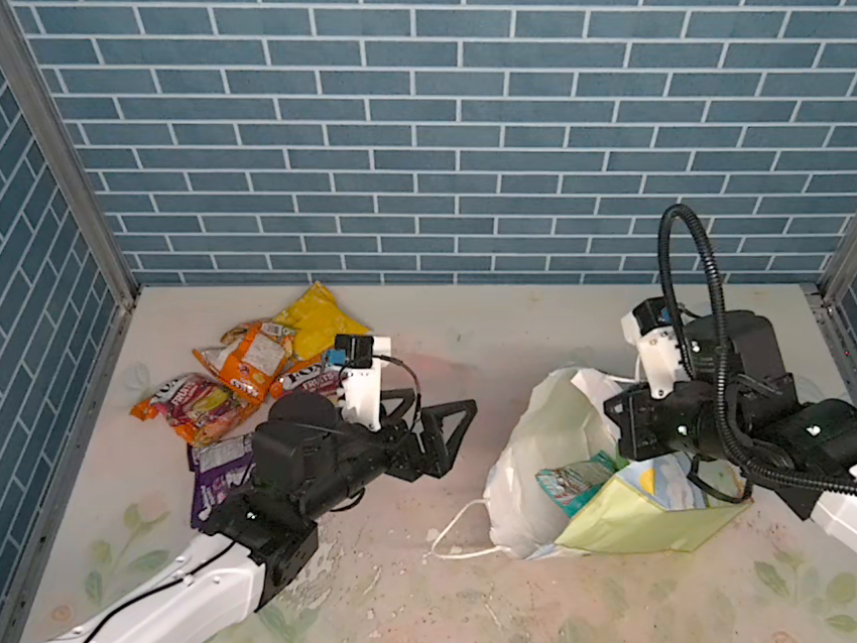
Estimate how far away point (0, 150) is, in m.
0.95
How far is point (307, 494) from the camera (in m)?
0.66
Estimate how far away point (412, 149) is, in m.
1.08
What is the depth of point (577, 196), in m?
1.14
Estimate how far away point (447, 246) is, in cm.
122.6
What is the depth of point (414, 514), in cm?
98.3
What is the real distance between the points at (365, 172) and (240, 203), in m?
0.21
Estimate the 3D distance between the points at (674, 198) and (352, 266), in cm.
53.5
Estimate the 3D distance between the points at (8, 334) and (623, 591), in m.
0.85
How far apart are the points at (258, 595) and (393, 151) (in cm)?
69.5
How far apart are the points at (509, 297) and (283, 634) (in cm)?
63.8
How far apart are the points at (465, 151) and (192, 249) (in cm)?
49.5
